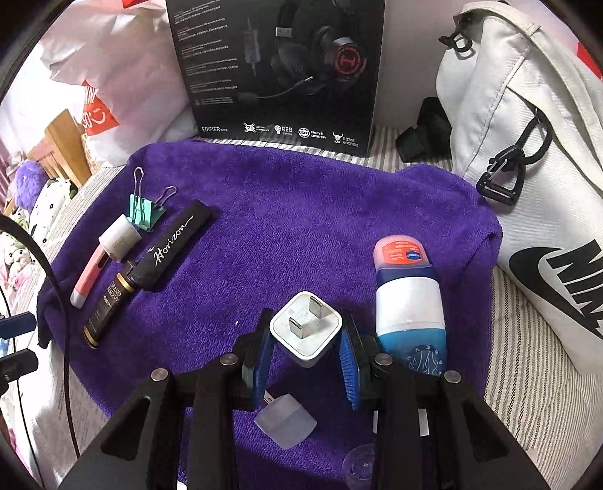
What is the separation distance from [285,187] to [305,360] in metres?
0.12

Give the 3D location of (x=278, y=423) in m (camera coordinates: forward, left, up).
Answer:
(0.082, 0.012, -0.073)

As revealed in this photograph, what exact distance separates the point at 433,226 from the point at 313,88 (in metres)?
0.15

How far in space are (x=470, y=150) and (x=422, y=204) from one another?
0.06 meters

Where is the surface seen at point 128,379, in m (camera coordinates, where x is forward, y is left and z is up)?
(0.105, 0.120, -0.083)

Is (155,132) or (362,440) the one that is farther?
(155,132)

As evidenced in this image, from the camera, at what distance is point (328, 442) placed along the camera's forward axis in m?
0.09

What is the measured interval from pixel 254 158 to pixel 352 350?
152 mm

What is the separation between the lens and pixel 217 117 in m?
0.22

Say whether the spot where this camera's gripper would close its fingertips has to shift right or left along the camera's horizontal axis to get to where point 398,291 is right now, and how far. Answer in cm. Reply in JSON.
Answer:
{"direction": "right", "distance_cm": 4.1}

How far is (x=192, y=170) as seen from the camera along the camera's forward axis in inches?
7.42

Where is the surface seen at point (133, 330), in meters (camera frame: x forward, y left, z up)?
(0.124, 0.122, -0.052)

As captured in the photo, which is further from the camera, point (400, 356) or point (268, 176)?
point (268, 176)

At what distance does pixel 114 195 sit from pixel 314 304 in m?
0.23

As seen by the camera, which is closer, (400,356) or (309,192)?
(400,356)

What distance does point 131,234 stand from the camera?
0.486 ft

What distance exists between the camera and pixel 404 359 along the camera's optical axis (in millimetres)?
83

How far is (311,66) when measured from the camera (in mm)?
148

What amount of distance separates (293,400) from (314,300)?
4.9 cm

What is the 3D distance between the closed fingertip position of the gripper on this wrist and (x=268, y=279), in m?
0.04

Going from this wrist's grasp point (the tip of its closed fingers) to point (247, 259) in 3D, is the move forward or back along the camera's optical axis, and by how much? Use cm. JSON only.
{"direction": "forward", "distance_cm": 2.1}

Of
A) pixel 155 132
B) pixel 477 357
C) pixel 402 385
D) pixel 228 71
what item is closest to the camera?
pixel 402 385

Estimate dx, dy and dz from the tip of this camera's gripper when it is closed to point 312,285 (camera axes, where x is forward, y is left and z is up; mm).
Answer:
(11, -3, 19)

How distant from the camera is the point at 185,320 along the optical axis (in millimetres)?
129

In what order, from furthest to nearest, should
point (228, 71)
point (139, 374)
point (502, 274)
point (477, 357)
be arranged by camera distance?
point (228, 71) → point (502, 274) → point (139, 374) → point (477, 357)

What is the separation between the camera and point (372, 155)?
21.9 cm

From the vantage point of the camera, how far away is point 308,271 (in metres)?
0.14
